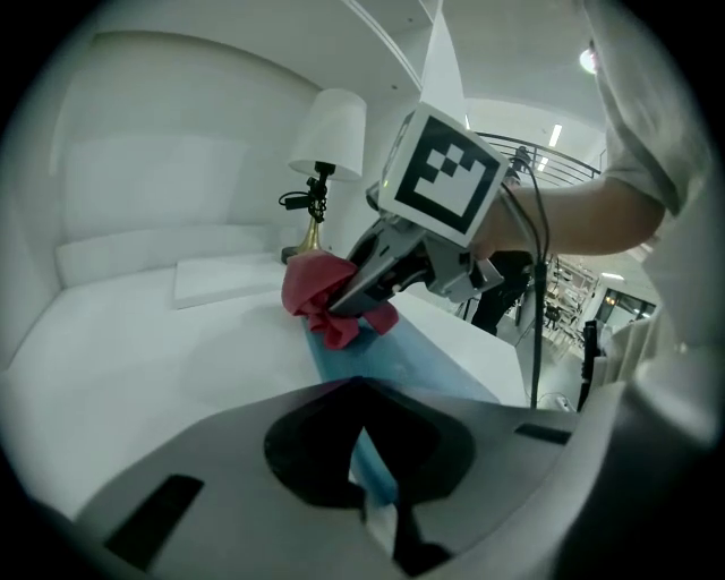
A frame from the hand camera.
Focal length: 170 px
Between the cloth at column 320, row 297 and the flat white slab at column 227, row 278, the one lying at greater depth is the flat white slab.
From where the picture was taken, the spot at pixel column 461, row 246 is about 10.0 centimeters away.
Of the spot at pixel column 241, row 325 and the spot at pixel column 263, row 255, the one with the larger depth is the spot at pixel column 263, row 255.
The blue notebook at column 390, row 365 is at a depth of 16.4 centimeters.
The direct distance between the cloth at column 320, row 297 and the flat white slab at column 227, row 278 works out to 19.7 centimeters.
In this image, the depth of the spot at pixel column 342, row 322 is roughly 17.9 centimeters.
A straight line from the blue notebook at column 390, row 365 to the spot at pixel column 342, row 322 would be 6.7 centimeters long.
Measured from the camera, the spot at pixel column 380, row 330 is 19.6 centimeters away.
